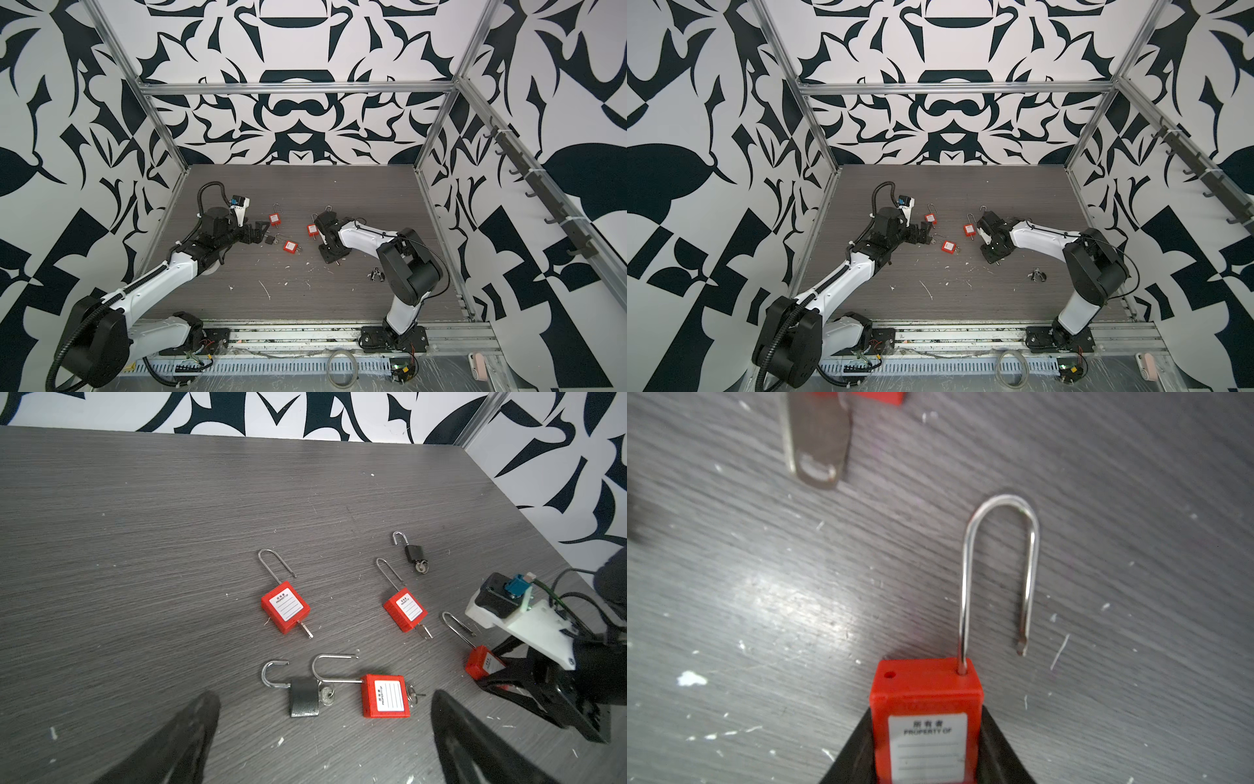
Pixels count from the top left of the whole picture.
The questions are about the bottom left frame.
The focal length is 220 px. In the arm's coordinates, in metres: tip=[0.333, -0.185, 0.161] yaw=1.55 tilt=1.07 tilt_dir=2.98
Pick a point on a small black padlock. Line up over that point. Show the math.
Small black padlock: pixel (303, 698)
Going straight down, the gripper lands at: (280, 722)
Error right in the image ≈ 0.020 m
Error up in the image ≈ 0.019 m
Image right, in the arm's axes = (cos(yaw), sin(yaw)) = (cos(1.55), sin(1.55)) = (0.021, 1.000)
Image up, in the arm's axes = (-sin(yaw), cos(yaw)) = (-1.000, 0.021)
Move = error right × image right + error up × image up = 0.020 × (0.021, 1.000) + 0.019 × (-1.000, 0.021) = (-0.019, 0.020) m
Goal = tip + move = (0.333, -0.185) + (-0.019, 0.020) = (0.314, -0.165) m
Distance to move = √((-0.019)² + 0.020²) = 0.028 m
Lined up to begin with (within 0.02 m)? 0.028 ≥ 0.02, so no
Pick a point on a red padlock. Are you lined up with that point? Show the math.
Red padlock: pixel (385, 696)
Going straight down, the gripper lands at: (280, 722)
Error right in the image ≈ 0.105 m
Error up in the image ≈ 0.021 m
Image right, in the arm's axes = (cos(yaw), sin(yaw)) = (cos(1.55), sin(1.55)) = (0.021, 1.000)
Image up, in the arm's axes = (-sin(yaw), cos(yaw)) = (-1.000, 0.021)
Move = error right × image right + error up × image up = 0.105 × (0.021, 1.000) + 0.021 × (-1.000, 0.021) = (-0.019, 0.105) m
Goal = tip + move = (0.333, -0.185) + (-0.019, 0.105) = (0.314, -0.080) m
Distance to move = √((-0.019)² + 0.105²) = 0.107 m
Lined up (within 0.02 m)? 0.107 ≥ 0.02, so no
